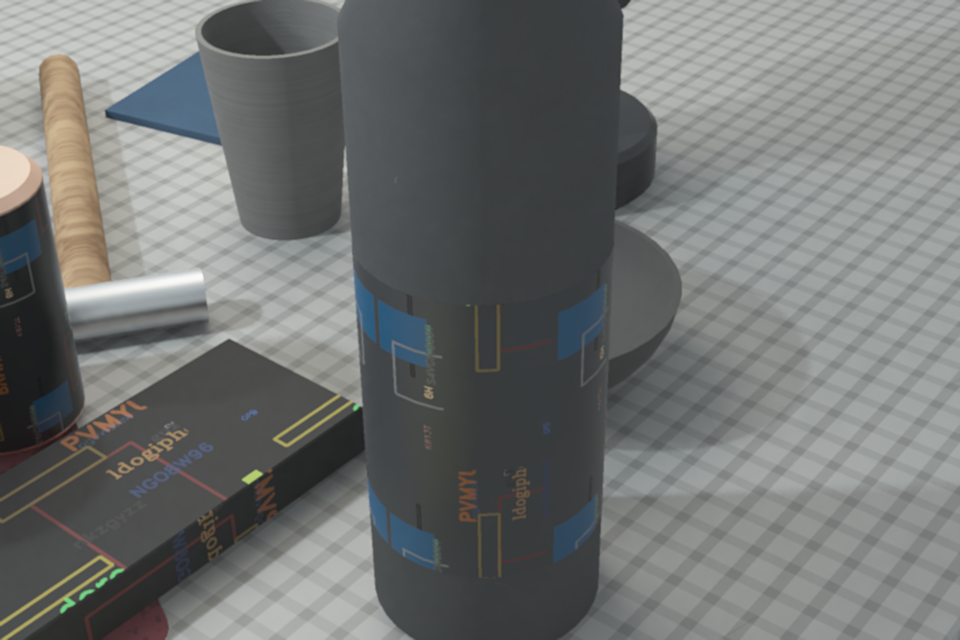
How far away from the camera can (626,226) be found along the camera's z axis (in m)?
0.727

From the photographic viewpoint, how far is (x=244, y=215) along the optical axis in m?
0.812

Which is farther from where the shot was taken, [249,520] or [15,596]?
[249,520]

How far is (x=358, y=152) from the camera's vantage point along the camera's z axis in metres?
0.467

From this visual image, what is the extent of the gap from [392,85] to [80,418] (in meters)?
0.308

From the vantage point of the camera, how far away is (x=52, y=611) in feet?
1.793

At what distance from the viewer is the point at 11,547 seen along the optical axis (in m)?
0.575

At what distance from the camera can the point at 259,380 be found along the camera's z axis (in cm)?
66.2

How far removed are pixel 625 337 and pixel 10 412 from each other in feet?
0.909

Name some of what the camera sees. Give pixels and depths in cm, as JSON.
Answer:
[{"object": "hammer", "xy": [86, 235], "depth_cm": 76.6}]

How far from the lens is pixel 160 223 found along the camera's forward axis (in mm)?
826

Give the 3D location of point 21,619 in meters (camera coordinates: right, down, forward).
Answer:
(-0.164, 0.107, 0.543)

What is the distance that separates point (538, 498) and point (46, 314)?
0.240 meters

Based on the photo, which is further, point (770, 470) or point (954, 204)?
point (954, 204)

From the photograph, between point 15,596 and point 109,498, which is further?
point 109,498

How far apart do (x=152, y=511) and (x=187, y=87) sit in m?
0.432

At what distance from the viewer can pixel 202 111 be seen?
3.046 ft

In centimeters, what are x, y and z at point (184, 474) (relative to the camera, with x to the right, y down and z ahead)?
(-11.9, 6.2, 61.0)
